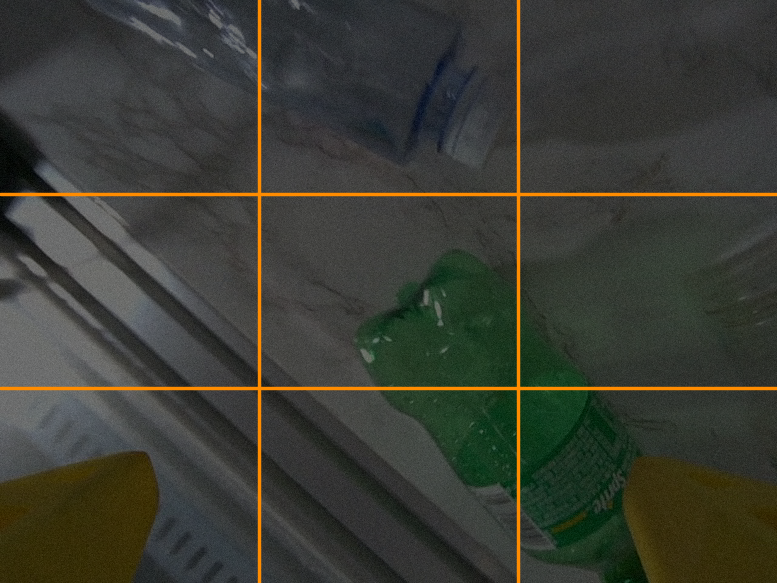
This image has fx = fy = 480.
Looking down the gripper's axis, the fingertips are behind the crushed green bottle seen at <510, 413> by 2.3in.
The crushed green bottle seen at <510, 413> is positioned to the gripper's right.
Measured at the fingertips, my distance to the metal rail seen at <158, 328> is 7.5in.
